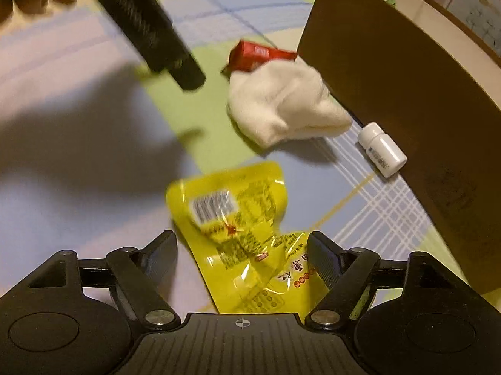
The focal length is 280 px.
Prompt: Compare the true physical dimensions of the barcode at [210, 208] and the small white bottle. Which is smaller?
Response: barcode

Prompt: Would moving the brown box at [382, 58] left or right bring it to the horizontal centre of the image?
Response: left

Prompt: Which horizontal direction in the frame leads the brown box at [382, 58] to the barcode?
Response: left

